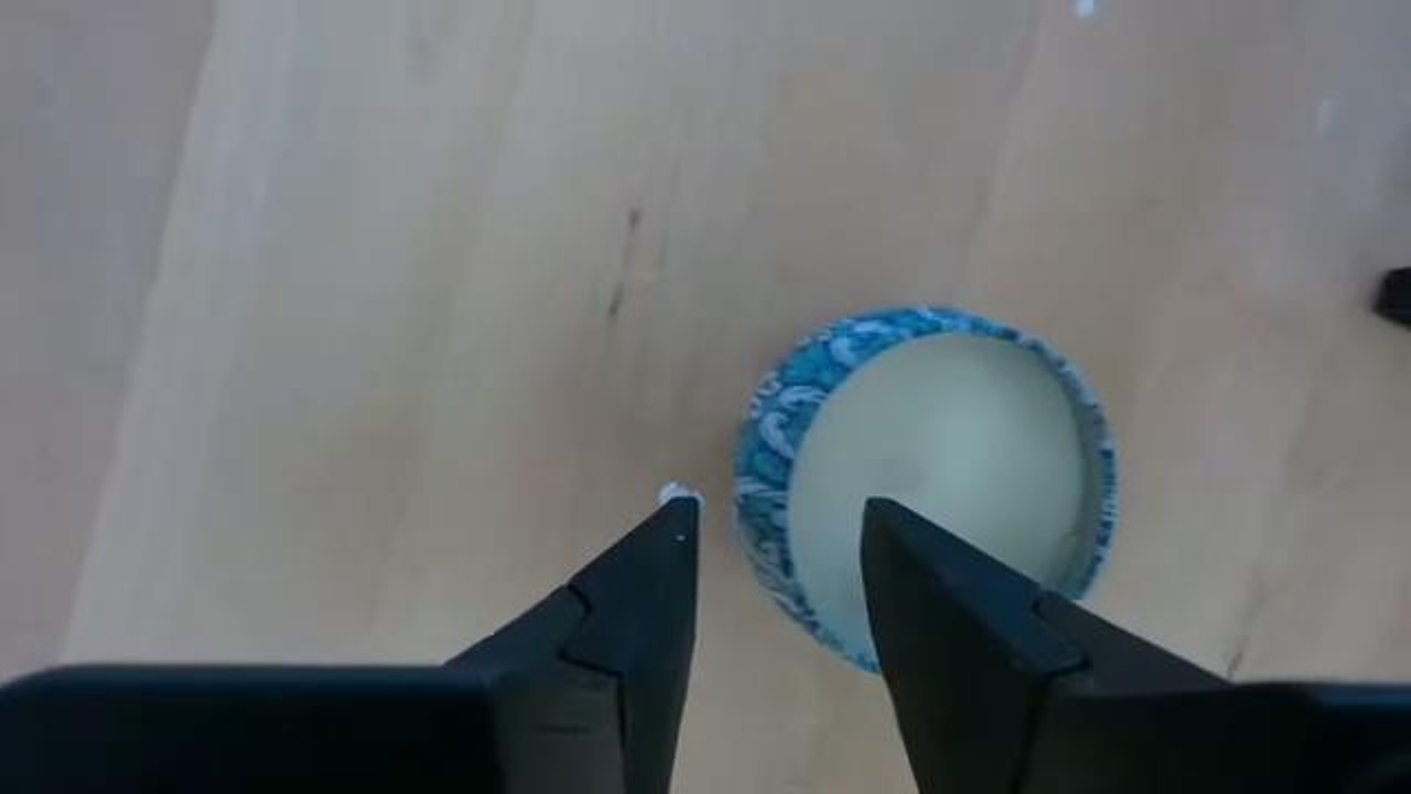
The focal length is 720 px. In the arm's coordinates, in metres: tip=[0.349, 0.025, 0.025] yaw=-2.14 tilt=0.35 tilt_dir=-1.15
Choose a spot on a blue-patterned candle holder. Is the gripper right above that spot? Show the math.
Blue-patterned candle holder: pixel (927, 486)
Going straight down, the gripper lands at: (778, 528)
Error right in the picture ~ 0.024 m
Error up in the picture ~ 0.005 m
Picture right, in the arm's axes = (cos(yaw), sin(yaw)) = (cos(-2.14), sin(-2.14)) = (-0.539, -0.842)
Picture up, in the arm's axes = (-sin(yaw), cos(yaw)) = (0.842, -0.539)
Move = error right * picture right + error up * picture up = 0.024 * (-0.539, -0.842) + 0.005 * (0.842, -0.539) = (-0.009, -0.023) m
Goal = tip + move = (0.349, 0.025) + (-0.009, -0.023) = (0.340, 0.002) m
Distance to move = sqrt((-0.009)**2 + (-0.023)**2) = 0.025 m
Lined up (within 0.02 m)? 0.025 >= 0.02, so no
